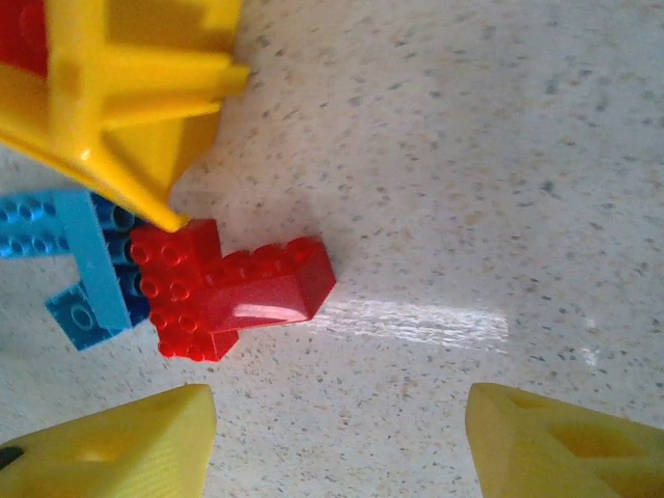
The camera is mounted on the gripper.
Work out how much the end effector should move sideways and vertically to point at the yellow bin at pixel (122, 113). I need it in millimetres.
51mm to the left / 60mm up
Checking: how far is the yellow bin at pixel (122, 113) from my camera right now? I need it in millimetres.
95mm
